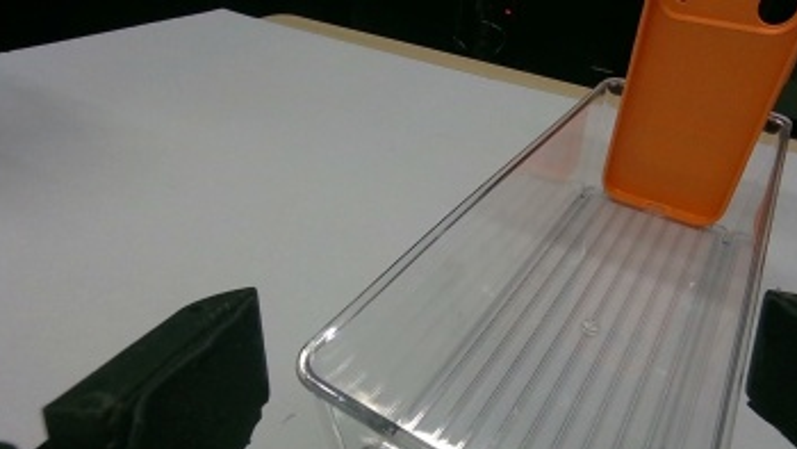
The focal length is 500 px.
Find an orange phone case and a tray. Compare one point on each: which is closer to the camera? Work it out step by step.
Orange phone case: pixel (711, 62), depth ≈ 25.2 cm
Tray: pixel (524, 370), depth ≈ 21.3 cm
Comparison: 21.3 < 25.2
Answer: tray
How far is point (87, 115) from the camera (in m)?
0.39
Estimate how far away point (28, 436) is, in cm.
18.2
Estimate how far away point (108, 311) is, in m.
0.23
